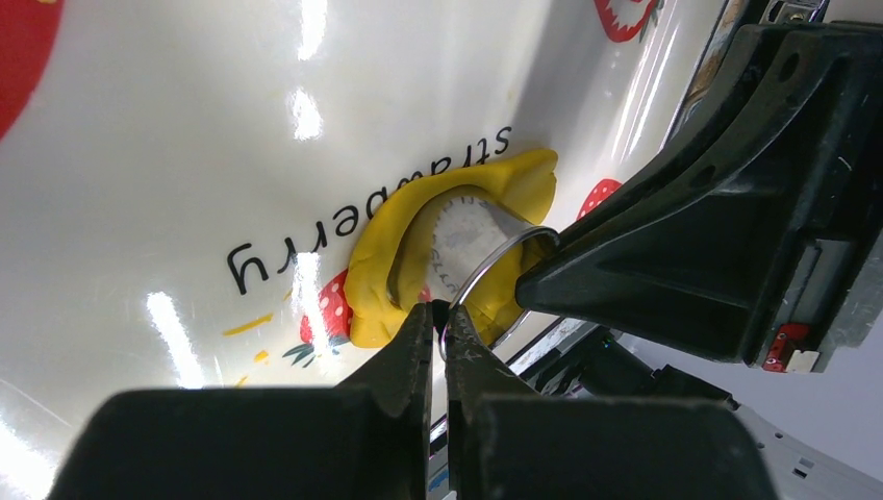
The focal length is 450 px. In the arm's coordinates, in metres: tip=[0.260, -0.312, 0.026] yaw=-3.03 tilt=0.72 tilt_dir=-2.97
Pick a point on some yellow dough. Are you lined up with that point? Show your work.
Yellow dough: at (513, 182)
Where the gripper would land if lowered vertically: (409, 284)
Offset right in the image ≈ 0.059 m
Offset up in the image ≈ 0.011 m
Image right, in the arm's axes = (cos(yaw), sin(yaw)) = (cos(-3.03), sin(-3.03)) = (-0.994, -0.111)
Image up, in the arm's axes = (-sin(yaw), cos(yaw)) = (0.111, -0.994)
Move = offset right × image right + offset up × image up = 0.059 × (-0.994, -0.111) + 0.011 × (0.111, -0.994) = (-0.057, -0.017) m
Target = tip + move = (0.260, -0.312) + (-0.057, -0.017) = (0.203, -0.329) m
Length of the move = √((-0.057)² + (-0.017)²) = 0.059 m
Lined up (within 0.02 m)? 0.059 ≥ 0.02, so no
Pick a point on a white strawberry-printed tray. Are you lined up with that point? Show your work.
White strawberry-printed tray: at (219, 125)
Where the gripper would land if lowered vertically: (409, 284)
Offset right in the image ≈ -0.036 m
Offset up in the image ≈ 0.073 m
Image right, in the arm's axes = (cos(yaw), sin(yaw)) = (cos(-3.03), sin(-3.03)) = (-0.994, -0.111)
Image up, in the arm's axes = (-sin(yaw), cos(yaw)) = (0.111, -0.994)
Move = offset right × image right + offset up × image up = -0.036 × (-0.994, -0.111) + 0.073 × (0.111, -0.994) = (0.044, -0.069) m
Target = tip + move = (0.260, -0.312) + (0.044, -0.069) = (0.304, -0.381) m
Length of the move = √(0.044² + (-0.069)²) = 0.082 m
Lined up (within 0.02 m)? 0.082 ≥ 0.02, so no
